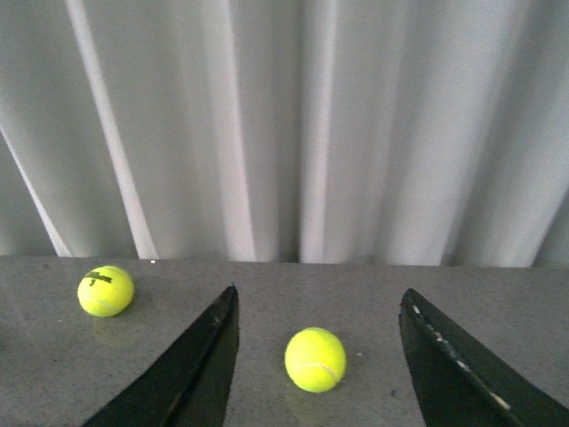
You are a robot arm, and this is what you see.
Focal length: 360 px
Between the surface at (61,62) and the surface at (228,318), which is at greater depth?
surface at (61,62)

Estimate how far from the lens the surface at (268,170) is. Give it in mm.
520

depth of the surface at (363,223)
Give it in mm.
590

What's the distance between the surface at (268,170) and the surface at (363,223), in mm?
188

How far back from the lens is the surface at (40,295), in mm?
547

